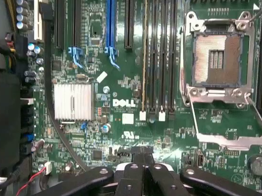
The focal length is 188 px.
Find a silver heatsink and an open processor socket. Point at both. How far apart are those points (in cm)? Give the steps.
Silver heatsink: pixel (74, 102), depth: about 21.5 cm
Open processor socket: pixel (216, 60), depth: about 20.2 cm
Offset in the image plane: about 16.4 cm
Depth offset = 21.5 - 20.2 = 1.3 cm
Distance = sqrt(offset in the image plane^2 + depth offset^2) = sqrt(16.4^2 + 1.3^2) = 16.5 cm
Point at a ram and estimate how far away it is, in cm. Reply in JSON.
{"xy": [146, 47], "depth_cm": 20.8}
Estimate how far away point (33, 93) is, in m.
0.228
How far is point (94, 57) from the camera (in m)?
0.218
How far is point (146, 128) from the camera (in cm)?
21.6
